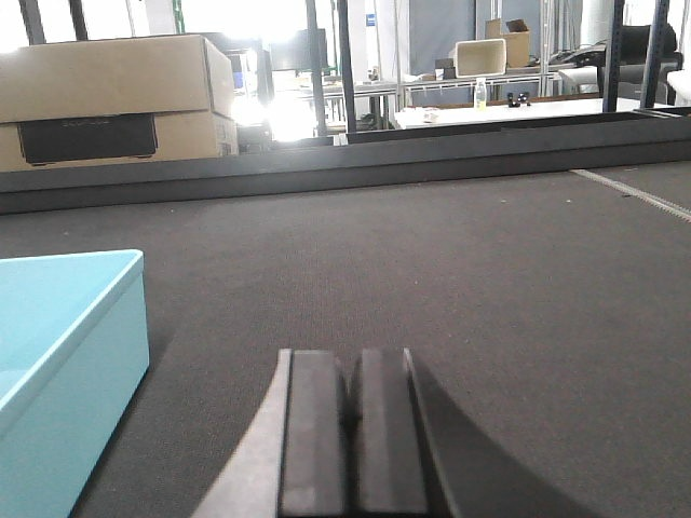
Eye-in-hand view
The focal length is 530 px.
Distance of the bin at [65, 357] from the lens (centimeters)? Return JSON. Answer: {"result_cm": 29.9}
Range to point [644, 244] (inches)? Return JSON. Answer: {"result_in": 24.1}
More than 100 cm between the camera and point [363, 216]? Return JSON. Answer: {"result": false}
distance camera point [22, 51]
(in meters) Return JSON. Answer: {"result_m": 0.921}
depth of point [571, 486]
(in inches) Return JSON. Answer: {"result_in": 11.5}
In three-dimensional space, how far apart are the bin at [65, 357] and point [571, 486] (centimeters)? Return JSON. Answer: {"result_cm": 28.7}
